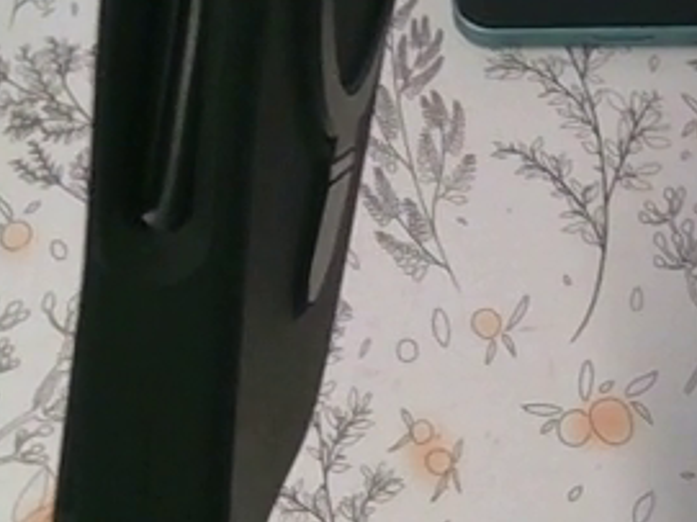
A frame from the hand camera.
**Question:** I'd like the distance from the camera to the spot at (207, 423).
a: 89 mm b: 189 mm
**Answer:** a

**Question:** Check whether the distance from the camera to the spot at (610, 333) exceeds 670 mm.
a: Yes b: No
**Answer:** b

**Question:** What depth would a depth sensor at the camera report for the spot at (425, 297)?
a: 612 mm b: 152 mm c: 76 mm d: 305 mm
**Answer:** d

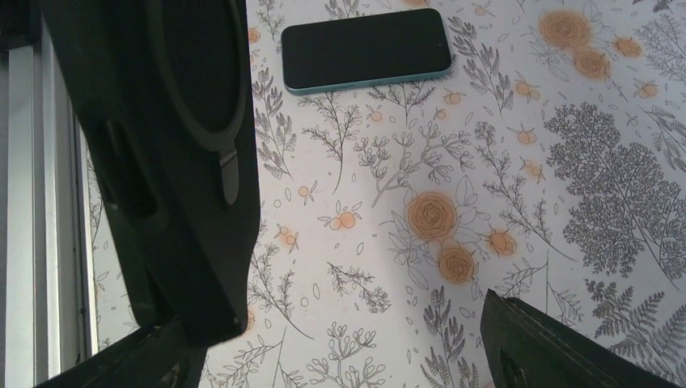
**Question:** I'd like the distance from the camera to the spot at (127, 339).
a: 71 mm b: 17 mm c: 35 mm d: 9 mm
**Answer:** a

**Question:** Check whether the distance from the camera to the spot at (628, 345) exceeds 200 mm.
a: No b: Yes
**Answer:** b

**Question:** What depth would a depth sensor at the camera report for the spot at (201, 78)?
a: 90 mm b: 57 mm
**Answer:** a

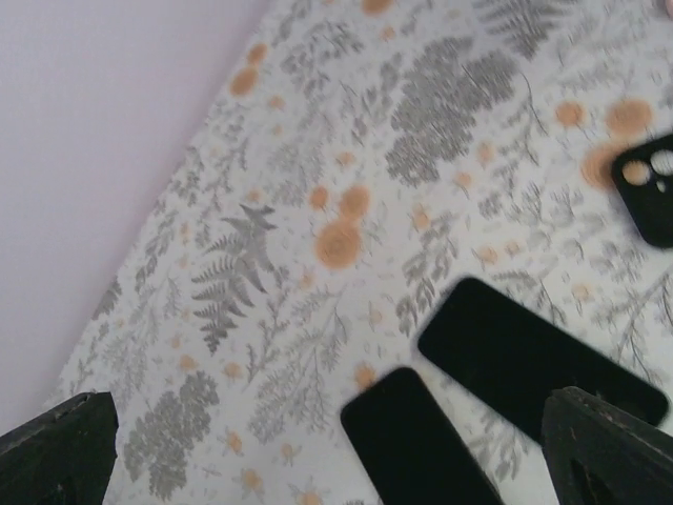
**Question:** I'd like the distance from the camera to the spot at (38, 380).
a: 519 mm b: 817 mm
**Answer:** a

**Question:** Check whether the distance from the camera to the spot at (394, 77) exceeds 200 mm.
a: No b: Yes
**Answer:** b

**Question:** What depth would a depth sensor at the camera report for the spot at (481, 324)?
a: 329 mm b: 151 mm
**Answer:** a

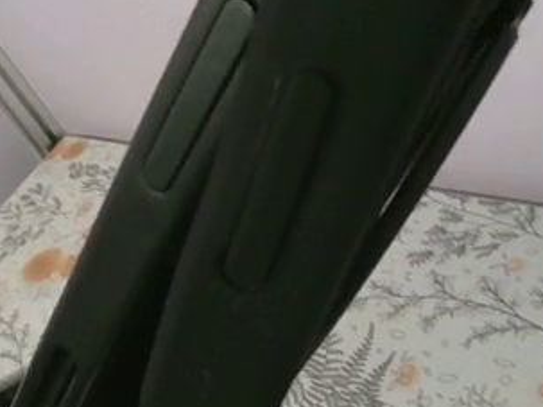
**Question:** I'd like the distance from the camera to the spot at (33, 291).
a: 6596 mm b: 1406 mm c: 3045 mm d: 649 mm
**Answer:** d

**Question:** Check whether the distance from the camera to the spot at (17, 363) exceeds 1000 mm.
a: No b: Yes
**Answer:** a

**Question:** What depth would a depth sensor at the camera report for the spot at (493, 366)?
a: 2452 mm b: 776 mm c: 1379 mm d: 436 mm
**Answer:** d

